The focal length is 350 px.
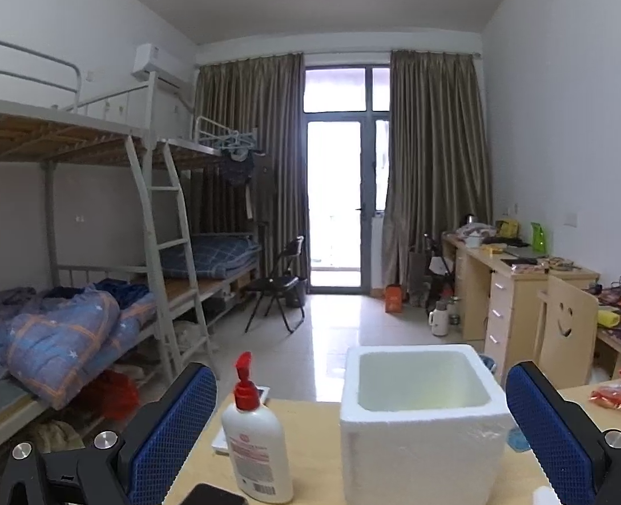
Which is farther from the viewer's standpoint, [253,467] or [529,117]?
[529,117]

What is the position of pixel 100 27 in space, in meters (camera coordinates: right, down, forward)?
(-1.867, -1.877, 2.130)

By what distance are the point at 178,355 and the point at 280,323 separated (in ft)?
4.828

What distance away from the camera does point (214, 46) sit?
3.756 meters

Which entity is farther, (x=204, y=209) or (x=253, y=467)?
(x=204, y=209)

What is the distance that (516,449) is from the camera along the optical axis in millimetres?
395

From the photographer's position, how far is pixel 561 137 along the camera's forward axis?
71.36 inches

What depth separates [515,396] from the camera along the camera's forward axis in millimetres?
89

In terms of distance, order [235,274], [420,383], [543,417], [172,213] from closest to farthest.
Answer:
1. [543,417]
2. [420,383]
3. [235,274]
4. [172,213]

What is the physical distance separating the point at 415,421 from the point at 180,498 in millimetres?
321

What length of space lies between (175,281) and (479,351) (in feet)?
7.876

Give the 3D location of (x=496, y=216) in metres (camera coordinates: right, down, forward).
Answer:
(1.893, -0.386, 3.242)

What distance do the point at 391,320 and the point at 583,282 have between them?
185.4 cm

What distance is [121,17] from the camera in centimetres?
234.7

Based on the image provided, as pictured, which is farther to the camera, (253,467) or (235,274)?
(235,274)

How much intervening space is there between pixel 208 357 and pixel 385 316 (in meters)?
1.721

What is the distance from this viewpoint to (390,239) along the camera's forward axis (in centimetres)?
366.4

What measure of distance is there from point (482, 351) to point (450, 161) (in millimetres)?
2059

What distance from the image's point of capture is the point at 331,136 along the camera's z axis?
3.827 meters

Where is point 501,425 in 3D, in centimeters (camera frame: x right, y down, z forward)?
(18.2, 17.1, 27.7)

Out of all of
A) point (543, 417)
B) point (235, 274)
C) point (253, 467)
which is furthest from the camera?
point (235, 274)

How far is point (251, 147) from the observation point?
293.9 centimetres

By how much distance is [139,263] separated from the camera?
3126mm
